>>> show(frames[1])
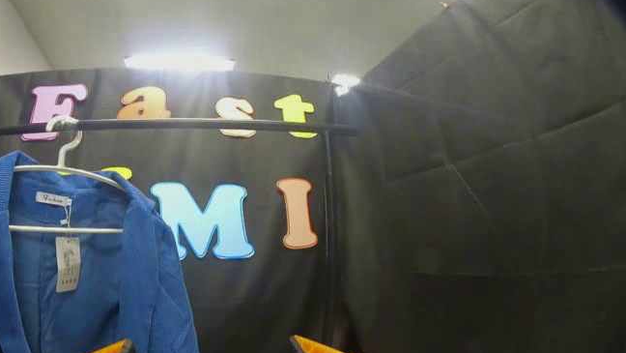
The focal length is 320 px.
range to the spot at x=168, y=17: 218.7 cm.
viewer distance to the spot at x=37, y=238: 27.7 cm.
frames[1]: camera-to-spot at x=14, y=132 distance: 29.8 cm.
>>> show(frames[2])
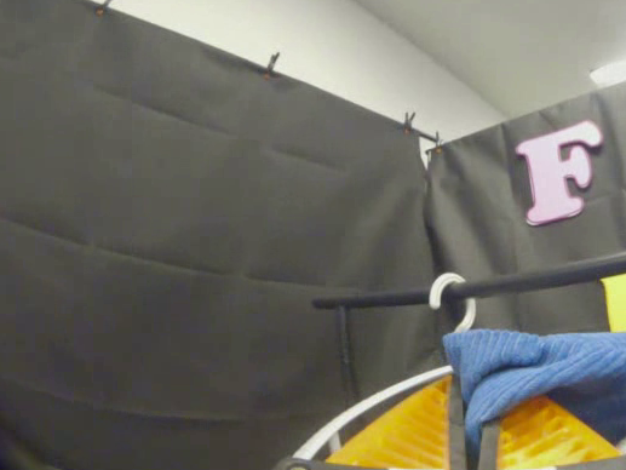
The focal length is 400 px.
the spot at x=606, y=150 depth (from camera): 82.2 cm.
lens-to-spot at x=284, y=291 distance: 99.8 cm.
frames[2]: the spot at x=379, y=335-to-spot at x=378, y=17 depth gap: 111.2 cm.
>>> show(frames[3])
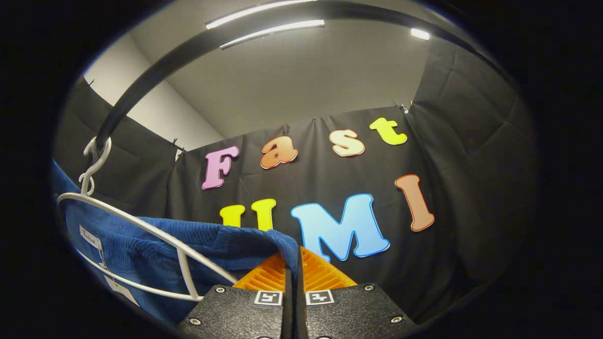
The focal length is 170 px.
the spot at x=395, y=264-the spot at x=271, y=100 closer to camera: The spot at x=395, y=264.
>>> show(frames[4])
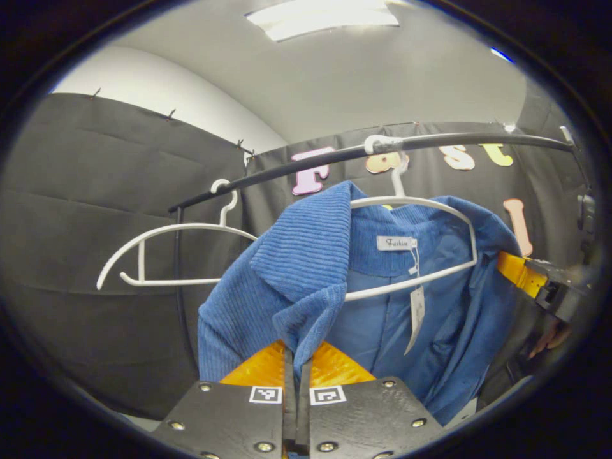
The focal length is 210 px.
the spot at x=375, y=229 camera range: 20.6 cm.
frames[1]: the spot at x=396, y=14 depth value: 254.6 cm.
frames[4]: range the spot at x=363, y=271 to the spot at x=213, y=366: 17.0 cm.
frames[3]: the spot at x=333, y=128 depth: 96.8 cm.
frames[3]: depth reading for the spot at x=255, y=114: 246.1 cm.
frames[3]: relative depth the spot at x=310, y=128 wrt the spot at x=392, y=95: -119.2 cm.
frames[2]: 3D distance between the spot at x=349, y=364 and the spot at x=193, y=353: 50.8 cm.
